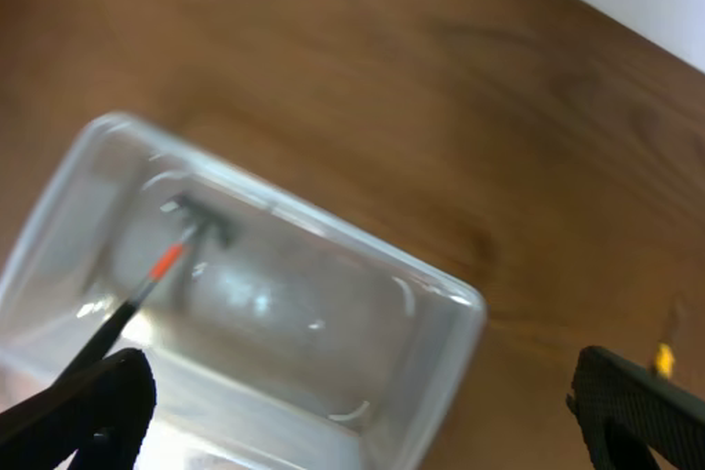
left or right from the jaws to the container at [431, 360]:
right
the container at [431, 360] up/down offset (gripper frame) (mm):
down: 234
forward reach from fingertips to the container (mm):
268
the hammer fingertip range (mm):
357
